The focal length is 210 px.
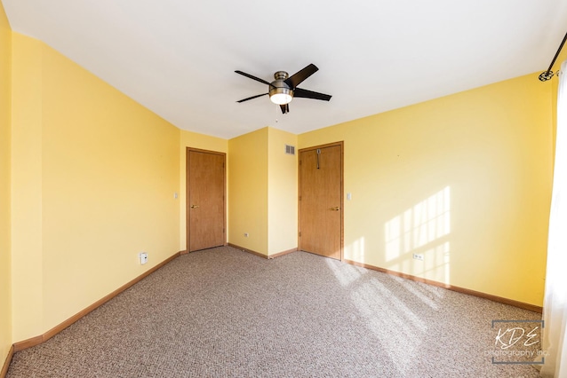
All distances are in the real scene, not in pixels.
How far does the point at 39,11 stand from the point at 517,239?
4649 millimetres

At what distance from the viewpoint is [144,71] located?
211 cm

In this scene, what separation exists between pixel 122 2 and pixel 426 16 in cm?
207

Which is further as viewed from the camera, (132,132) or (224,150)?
(224,150)

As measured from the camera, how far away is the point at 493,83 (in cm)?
235

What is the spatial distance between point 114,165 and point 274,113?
7.28 feet

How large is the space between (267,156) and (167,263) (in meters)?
2.56

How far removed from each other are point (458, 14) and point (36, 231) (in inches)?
143

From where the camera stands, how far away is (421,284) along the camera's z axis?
2.78 meters

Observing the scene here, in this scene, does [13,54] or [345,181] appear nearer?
[13,54]

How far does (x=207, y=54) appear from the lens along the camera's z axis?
1.84 metres

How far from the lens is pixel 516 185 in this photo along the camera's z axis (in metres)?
2.22

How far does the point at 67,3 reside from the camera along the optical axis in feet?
4.46

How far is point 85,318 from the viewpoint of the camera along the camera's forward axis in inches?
80.7

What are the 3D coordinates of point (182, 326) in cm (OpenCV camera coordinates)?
(-94, 129, 193)

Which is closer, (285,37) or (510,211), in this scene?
(285,37)

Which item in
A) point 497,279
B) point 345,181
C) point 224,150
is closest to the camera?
point 497,279

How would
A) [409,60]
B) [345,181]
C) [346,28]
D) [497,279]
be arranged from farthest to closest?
1. [345,181]
2. [497,279]
3. [409,60]
4. [346,28]

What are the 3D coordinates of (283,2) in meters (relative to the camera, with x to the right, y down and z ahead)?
(0.00, -1.23, 1.35)

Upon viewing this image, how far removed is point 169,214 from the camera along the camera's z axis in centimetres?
368

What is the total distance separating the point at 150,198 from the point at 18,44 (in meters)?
2.00

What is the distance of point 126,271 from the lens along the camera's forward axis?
267 centimetres

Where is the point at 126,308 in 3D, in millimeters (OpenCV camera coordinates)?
(-1690, 1285, 2223)
